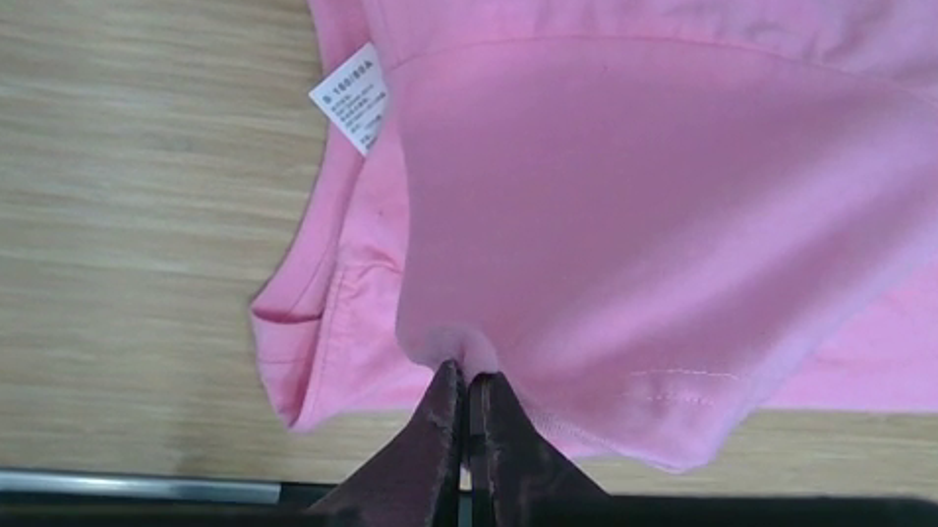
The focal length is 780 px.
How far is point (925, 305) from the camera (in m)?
0.371
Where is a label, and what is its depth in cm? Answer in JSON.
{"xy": [351, 93], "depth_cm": 29.3}
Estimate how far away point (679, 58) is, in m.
0.298
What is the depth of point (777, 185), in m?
0.299
